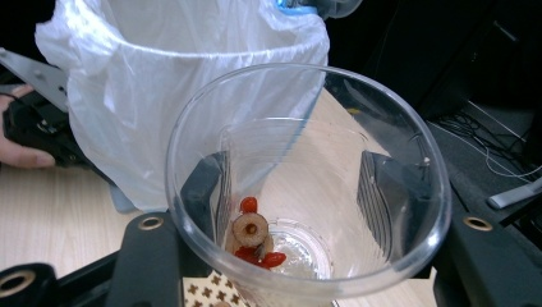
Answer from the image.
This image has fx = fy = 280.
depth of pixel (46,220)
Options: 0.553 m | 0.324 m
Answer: 0.324 m
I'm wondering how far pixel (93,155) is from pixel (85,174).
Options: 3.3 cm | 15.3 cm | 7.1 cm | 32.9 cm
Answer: 15.3 cm
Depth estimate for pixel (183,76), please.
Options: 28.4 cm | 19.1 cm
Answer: 19.1 cm
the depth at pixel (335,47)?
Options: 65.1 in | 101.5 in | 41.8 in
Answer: 65.1 in
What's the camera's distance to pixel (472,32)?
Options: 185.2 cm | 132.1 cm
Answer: 132.1 cm
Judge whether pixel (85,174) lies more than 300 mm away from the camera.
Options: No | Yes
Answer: Yes
